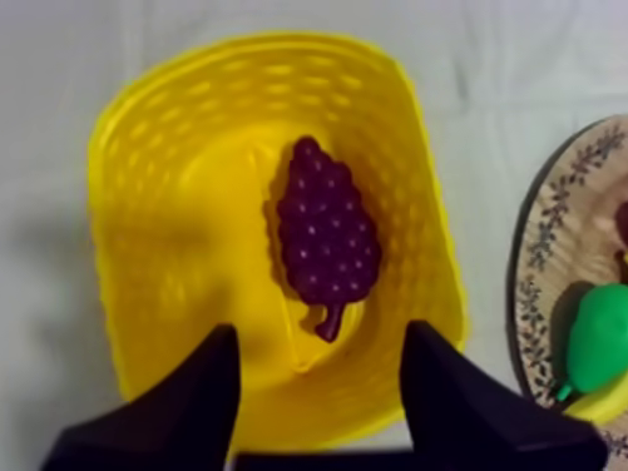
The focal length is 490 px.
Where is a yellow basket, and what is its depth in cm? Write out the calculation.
Position in the image: (139, 114)
Edge pixels: (100, 283), (444, 207)
Size in pixels = sqrt((444 - 100)^2 + (283 - 207)^2) = 352 px
Actual size: about 18.9 cm
Depth = focal length * actual size / size in pixels = 490 * 18.9 / 352 = 26.3 cm
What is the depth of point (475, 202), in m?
0.363
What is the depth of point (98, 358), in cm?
35.2
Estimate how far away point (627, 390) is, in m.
0.302
